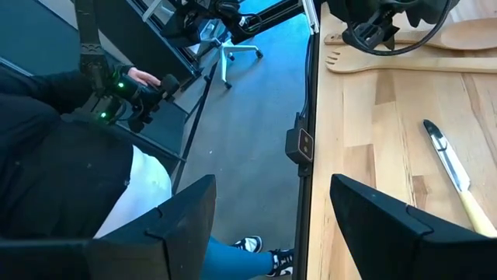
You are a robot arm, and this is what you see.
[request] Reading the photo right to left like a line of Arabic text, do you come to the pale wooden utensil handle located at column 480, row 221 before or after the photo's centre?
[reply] before
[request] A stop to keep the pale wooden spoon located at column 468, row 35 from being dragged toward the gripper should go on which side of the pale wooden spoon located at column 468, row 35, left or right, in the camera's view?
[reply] left
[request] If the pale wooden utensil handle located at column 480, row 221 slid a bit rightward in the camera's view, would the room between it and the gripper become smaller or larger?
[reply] larger
